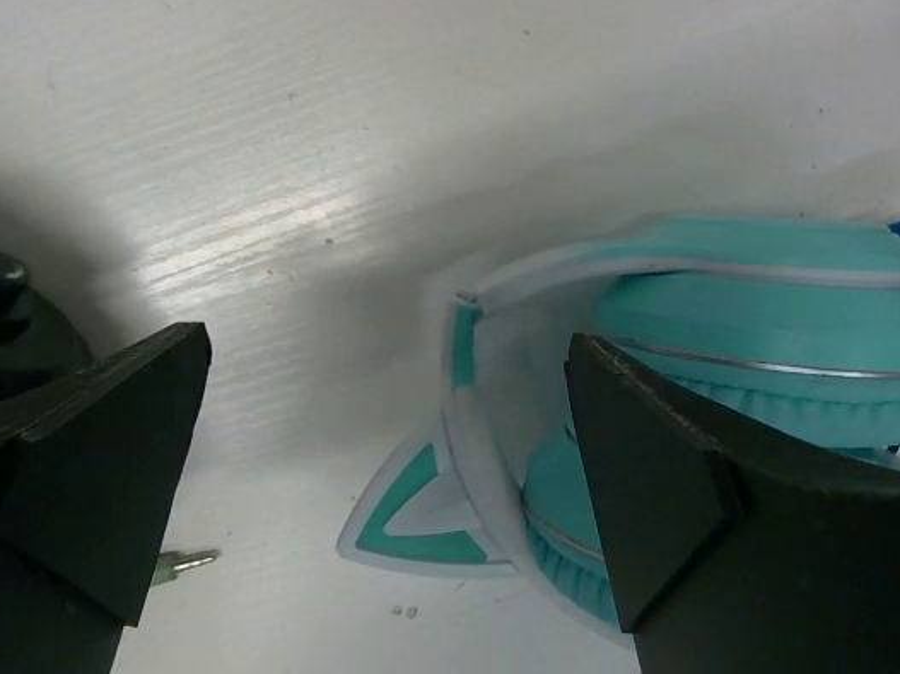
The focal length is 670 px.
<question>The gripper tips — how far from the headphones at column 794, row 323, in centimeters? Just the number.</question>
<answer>9</answer>
